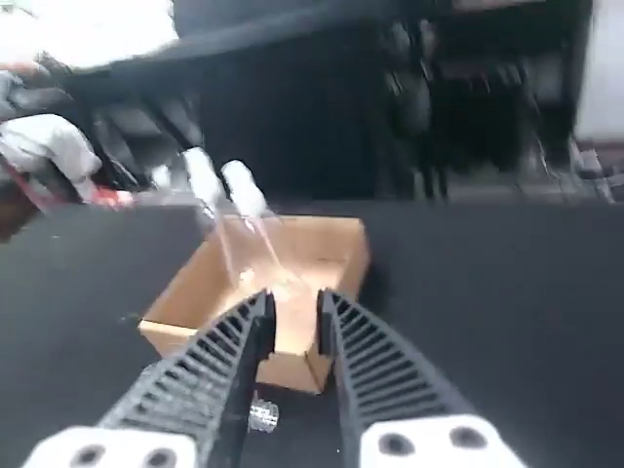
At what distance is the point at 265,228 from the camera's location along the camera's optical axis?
1.183ft

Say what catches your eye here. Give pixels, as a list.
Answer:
- box [335, 277]

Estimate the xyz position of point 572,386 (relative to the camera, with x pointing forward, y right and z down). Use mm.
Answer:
(277, 158, 96)

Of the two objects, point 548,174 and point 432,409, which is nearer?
point 432,409

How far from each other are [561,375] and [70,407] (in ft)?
1.22

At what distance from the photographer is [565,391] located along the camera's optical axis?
10.82 inches

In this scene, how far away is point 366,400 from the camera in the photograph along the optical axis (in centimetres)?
9.0

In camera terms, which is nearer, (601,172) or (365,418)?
(365,418)

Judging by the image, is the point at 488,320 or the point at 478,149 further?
the point at 478,149

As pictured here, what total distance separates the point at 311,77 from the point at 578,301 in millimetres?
435

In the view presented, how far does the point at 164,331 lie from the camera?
0.34m

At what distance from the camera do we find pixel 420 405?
8.7 centimetres

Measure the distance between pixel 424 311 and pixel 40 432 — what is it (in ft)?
1.05

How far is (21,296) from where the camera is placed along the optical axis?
0.50m

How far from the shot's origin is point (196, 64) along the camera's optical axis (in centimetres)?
61.3

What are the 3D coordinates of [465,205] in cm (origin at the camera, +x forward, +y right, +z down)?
(43.1, 14.2, -2.8)

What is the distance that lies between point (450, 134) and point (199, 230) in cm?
104.7

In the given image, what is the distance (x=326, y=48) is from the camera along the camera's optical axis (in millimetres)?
578
